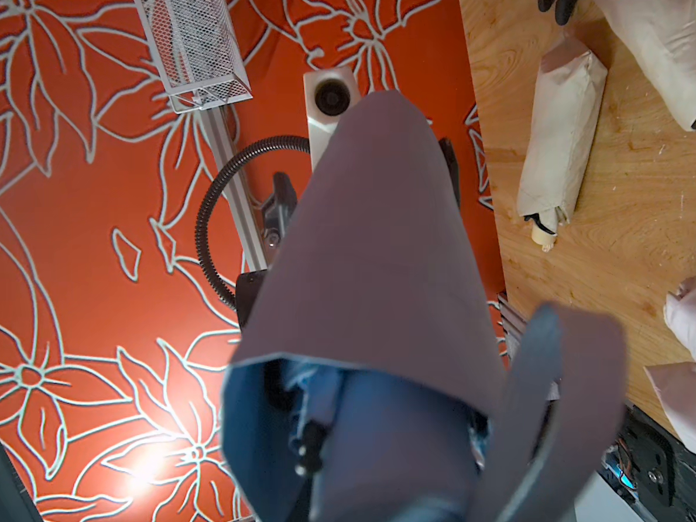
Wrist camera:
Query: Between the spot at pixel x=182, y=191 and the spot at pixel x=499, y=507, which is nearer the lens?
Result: spot at pixel x=499, y=507
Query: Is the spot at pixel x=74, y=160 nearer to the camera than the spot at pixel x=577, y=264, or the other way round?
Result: spot at pixel x=577, y=264
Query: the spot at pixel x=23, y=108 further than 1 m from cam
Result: No.
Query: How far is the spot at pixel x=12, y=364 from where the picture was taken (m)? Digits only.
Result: 0.740
